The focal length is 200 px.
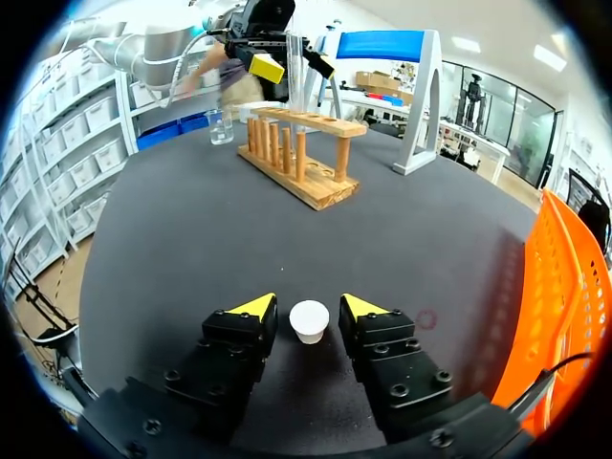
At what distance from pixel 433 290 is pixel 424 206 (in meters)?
0.129

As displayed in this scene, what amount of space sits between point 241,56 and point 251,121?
4.92 inches

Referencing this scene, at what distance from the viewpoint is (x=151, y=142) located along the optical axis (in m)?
1.191

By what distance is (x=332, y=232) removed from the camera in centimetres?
18.9

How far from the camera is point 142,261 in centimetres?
15.0

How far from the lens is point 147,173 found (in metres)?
0.327

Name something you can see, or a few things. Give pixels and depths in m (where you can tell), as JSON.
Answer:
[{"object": "glass beaker", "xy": [218, 125]}, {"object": "small white stopper", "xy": [308, 320], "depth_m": 0.096}]

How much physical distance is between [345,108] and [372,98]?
1.160 metres

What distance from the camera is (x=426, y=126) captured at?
4.759ft

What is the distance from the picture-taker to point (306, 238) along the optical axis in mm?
183

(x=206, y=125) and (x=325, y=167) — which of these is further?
(x=206, y=125)

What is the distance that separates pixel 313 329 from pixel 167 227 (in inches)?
7.88

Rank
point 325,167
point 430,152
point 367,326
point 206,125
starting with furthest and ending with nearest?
point 206,125 > point 430,152 > point 325,167 > point 367,326

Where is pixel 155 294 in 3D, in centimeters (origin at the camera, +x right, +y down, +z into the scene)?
(-13.1, 6.0, 12.6)

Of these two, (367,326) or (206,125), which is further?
(206,125)

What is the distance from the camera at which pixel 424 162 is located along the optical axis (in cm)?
33.1

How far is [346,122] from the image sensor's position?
0.204 m

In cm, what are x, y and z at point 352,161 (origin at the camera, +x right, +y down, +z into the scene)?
(7.2, -10.7, 32.9)
